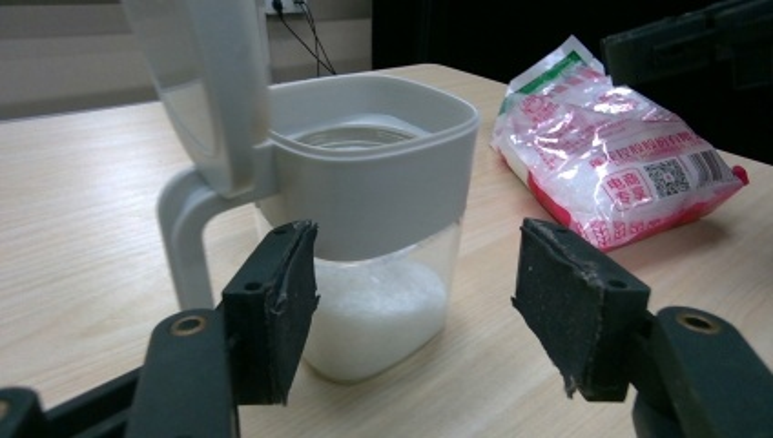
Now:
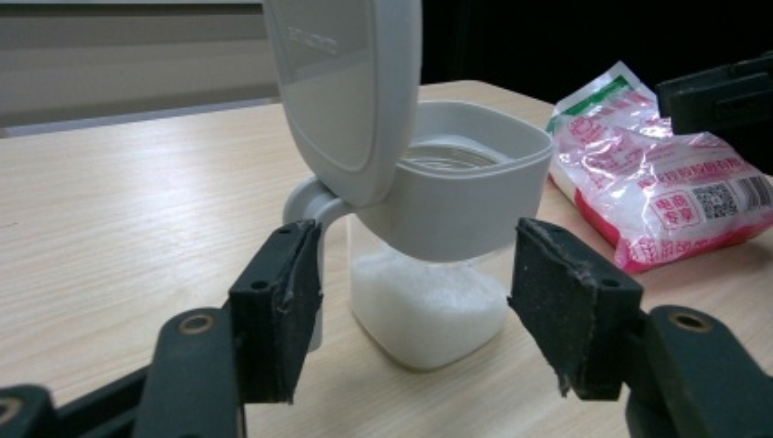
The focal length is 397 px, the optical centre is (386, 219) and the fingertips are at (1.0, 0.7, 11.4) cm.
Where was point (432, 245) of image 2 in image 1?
[342, 241]
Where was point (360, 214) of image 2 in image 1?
[261, 209]
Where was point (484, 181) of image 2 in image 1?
[392, 161]
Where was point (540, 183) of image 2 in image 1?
[468, 161]
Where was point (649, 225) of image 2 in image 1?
[601, 206]
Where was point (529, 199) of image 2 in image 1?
[455, 180]
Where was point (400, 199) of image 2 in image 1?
[291, 189]
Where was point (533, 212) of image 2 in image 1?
[464, 195]
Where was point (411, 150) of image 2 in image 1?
[329, 133]
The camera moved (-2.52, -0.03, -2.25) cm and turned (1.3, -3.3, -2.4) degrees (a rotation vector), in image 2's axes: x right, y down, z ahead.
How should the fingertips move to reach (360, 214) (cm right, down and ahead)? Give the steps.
Same point in image 1: (261, 209)
Lens distortion: small
Corrected for the turn = (261, 209) rotated by (-1.3, 3.3, 2.4) degrees = (286, 213)
Disparity in x = 286 - 360 = -74 px
Pixels from centre = 286 - 386 = -100 px
Depth = (focal length * move right - pixels from centre * move ahead) / disparity = (397 * (-2.52) - (-100) * (-2.25)) / (-74) = (-1000.44 - 225) / (-74) = -1225.44 / (-74) = 16.6 cm
Right of the camera = (x - centre x) * depth / focal length = (360 - 386) * 16.6 / 397 = -1.1 cm
Down from the camera = (y - centre y) * depth / focal length = (214 - 219) * 16.6 / 397 = -0.2 cm
From the fingertips = (right, down, depth) - fingertips = (-1.1, -0.2, 16.6) - (1.0, 0.7, 11.4) = (-2.1, -0.9, 5.2) cm
Between the fingers? no
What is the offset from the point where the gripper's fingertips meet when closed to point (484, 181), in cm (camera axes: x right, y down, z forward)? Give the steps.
Same point in image 1: (392, 161)
Lens distortion: small
Corrected for the turn = (392, 161) rotated by (-1.3, 3.3, 2.4) degrees = (417, 171)
Disparity in x = 417 - 484 = -67 px
Pixels from centre = 417 - 386 = 31 px
Depth = (focal length * move right - pixels from centre * move ahead) / disparity = (397 * (-2.52) - 31 * (-2.25)) / (-67) = (-1000.44 - (-69.75)) / (-67) = -930.69 / (-67) = 13.9 cm
Right of the camera = (x - centre x) * depth / focal length = (484 - 386) * 13.9 / 397 = 3.4 cm
Down from the camera = (y - centre y) * depth / focal length = (181 - 219) * 13.9 / 397 = -1.3 cm
From the fingertips = (right, down, depth) - fingertips = (3.4, -1.3, 13.9) - (1.0, 0.7, 11.4) = (2.4, -2.0, 2.5) cm
Between the fingers? no
